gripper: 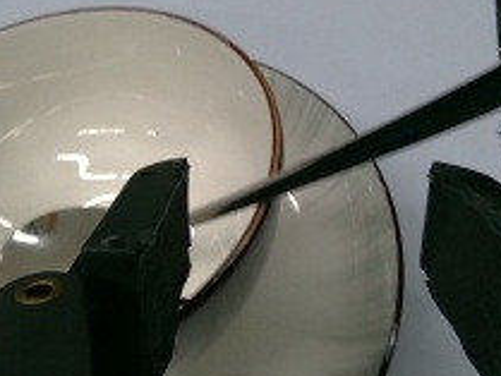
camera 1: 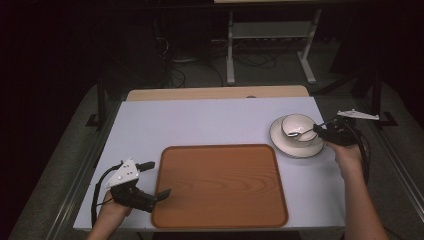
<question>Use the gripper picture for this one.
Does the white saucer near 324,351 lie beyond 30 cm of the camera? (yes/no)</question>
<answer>No</answer>
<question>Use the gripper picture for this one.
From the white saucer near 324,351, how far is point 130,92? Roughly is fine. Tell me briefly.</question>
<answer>The distance from the white saucer near 324,351 to point 130,92 is 10 cm.</answer>
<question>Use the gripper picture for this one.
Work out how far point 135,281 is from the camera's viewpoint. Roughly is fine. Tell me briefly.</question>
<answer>The depth of point 135,281 is 7 cm.</answer>
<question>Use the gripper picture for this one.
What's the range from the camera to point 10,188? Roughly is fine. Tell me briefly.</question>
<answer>The distance from the camera to point 10,188 is 17 cm.</answer>
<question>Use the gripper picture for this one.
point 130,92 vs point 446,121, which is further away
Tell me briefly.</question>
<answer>Given point 130,92 and point 446,121, the farther one from the lens is point 130,92.</answer>
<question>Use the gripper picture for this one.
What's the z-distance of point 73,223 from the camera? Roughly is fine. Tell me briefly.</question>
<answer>The camera is separated from point 73,223 by 17 cm.</answer>
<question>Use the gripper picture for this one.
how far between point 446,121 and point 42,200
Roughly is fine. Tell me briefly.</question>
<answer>The segment joining point 446,121 and point 42,200 has a length of 14 cm.</answer>
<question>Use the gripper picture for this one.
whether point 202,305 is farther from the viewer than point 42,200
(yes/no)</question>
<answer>No</answer>
